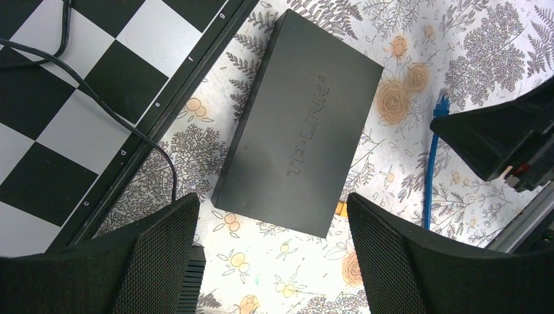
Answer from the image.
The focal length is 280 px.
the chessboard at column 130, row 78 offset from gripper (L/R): left 3 in
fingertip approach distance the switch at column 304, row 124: 3 in
